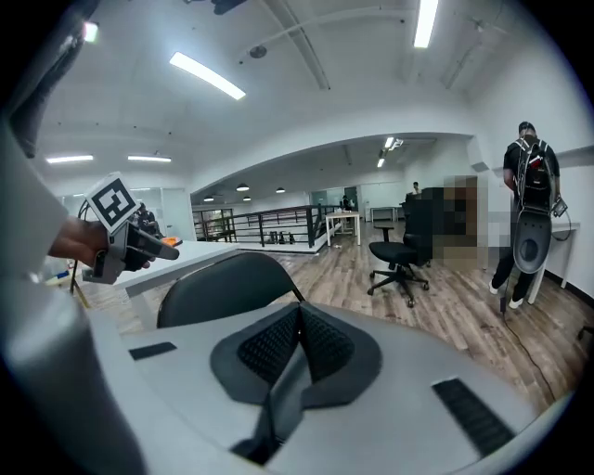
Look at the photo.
Prompt: the depth at the spot at (265, 130) (meters)?
Response: 3.03 metres

Prompt: How far is the spot at (299, 260) from me, looking through this camera (meters)?
Response: 2.69 metres

Prompt: In the actual world, the spot at (389, 254) is how far from the spot at (309, 251) (meters)?
Response: 1.96 metres

Prompt: So which is further, the spot at (309, 251) or the spot at (243, 169)?
Response: the spot at (243, 169)

Prompt: Which is nearer to the camera, would you say: the spot at (317, 270) or the spot at (389, 254)?
Response: the spot at (389, 254)

Prompt: What is the true 3D distance from the spot at (317, 270) to the spot at (265, 130) (meters)?
Response: 3.51 metres

